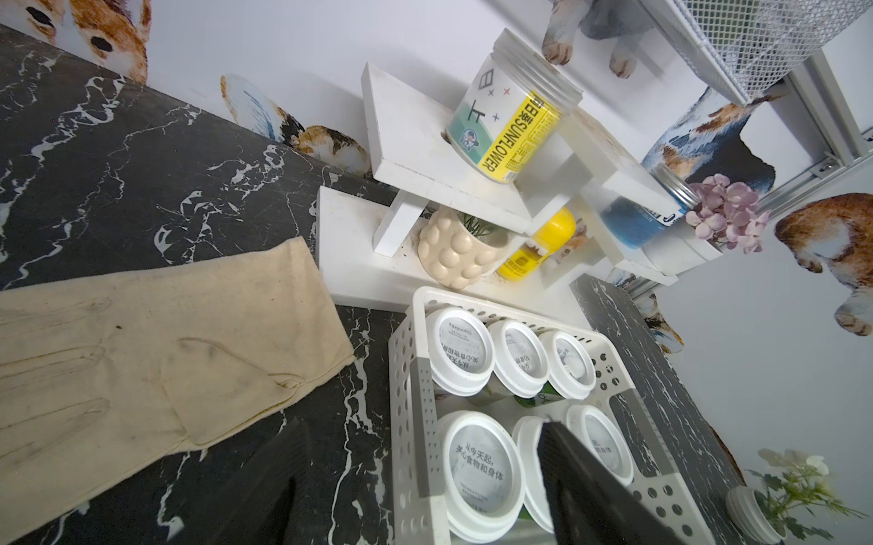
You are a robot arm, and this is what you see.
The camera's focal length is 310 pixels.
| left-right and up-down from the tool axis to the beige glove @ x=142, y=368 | left by 7.0in, then down by 2.0in |
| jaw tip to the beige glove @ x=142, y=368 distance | 8.0in |
